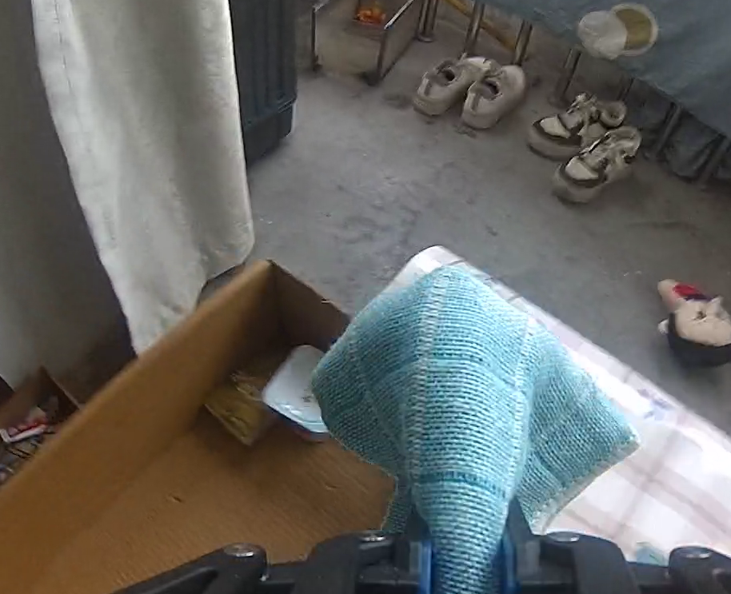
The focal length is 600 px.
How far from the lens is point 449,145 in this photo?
139.6cm

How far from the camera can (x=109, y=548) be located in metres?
0.458

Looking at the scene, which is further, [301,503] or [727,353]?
[727,353]

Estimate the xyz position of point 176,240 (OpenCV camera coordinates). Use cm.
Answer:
(-31.4, -9.8, 95.7)

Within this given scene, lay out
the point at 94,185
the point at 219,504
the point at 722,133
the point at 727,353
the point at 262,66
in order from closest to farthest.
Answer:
1. the point at 219,504
2. the point at 94,185
3. the point at 727,353
4. the point at 262,66
5. the point at 722,133

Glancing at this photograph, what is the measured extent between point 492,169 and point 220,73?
744 millimetres

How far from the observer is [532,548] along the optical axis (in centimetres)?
9.5

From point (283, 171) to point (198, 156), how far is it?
44.6 centimetres

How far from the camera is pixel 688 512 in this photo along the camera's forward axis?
465 mm

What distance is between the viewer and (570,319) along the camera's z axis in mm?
1120

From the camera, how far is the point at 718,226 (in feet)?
4.288

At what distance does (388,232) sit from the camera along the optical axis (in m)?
1.224

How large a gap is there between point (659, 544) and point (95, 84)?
785 mm

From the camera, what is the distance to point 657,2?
3.678ft

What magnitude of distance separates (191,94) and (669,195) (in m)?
1.151

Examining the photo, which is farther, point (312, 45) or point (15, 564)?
point (312, 45)

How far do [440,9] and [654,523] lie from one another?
158.3 cm

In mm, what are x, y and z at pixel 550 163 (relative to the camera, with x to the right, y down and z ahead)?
(438, -333, 1385)

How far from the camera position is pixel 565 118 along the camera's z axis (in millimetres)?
1367

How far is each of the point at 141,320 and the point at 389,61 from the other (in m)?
1.022

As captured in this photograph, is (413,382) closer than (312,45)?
Yes

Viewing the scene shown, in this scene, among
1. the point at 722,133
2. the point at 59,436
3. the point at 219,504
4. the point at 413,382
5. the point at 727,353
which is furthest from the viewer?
the point at 722,133

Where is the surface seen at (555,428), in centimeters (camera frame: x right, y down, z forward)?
(4.5, 3.1, 13.6)
